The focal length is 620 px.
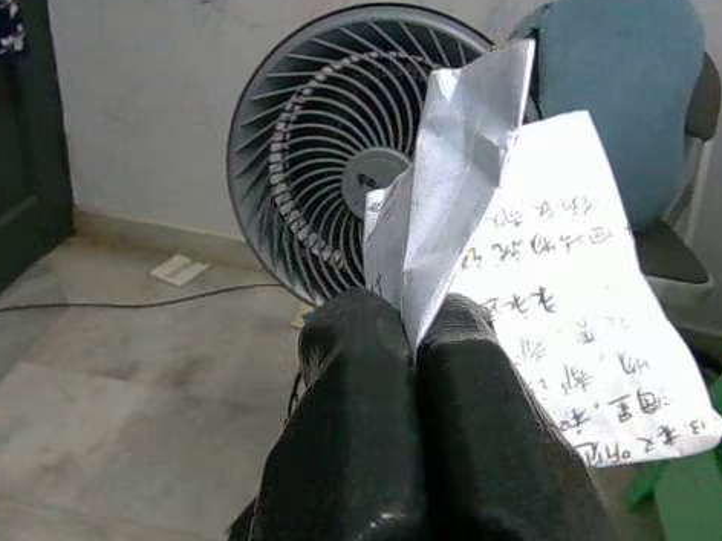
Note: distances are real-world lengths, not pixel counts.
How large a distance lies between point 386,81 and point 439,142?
401 millimetres

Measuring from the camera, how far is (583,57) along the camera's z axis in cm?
111.3

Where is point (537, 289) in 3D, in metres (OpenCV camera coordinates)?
(0.033, 0.004, 0.119)

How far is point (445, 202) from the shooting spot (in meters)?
0.095

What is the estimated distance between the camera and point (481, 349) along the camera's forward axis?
74 mm

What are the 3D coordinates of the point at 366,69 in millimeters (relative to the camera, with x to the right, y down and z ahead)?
(4, -152, 478)

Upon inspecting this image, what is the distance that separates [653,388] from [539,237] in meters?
0.034

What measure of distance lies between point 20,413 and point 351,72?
2.993 feet

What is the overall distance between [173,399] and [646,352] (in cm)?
111.7

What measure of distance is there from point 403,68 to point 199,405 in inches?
32.94

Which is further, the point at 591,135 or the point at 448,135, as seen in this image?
the point at 591,135

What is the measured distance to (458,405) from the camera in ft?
0.214

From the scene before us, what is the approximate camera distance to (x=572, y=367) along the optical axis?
0.116m

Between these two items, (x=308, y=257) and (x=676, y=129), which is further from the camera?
(x=676, y=129)

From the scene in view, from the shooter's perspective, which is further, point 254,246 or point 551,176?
point 254,246

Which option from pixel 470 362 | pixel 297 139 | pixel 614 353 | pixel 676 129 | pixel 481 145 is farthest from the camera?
pixel 676 129

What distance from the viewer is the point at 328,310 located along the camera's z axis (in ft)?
0.284

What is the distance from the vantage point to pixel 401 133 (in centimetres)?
48.6

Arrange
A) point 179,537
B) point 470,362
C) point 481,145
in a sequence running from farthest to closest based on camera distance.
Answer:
point 179,537 > point 481,145 > point 470,362

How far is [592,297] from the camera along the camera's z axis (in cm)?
11.9

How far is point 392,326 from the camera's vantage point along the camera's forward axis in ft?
0.260

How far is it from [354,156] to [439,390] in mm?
440

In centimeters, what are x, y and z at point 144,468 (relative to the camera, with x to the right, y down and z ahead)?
(-35.5, 32.5, 100.5)
